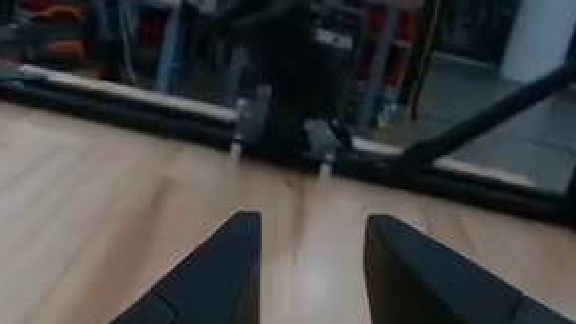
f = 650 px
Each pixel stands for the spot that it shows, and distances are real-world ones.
* **straight-line distance the spot at <223, 253> to the spot at <529, 251>:** 658 millimetres
* **straight-line distance the spot at <179, 146> to the spot at <370, 195>:** 229 millimetres
* **straight-line distance the spot at <263, 104> to the spot at <96, 247>:** 325 millimetres
* **viewer distance to the spot at <529, 251>:** 685 millimetres
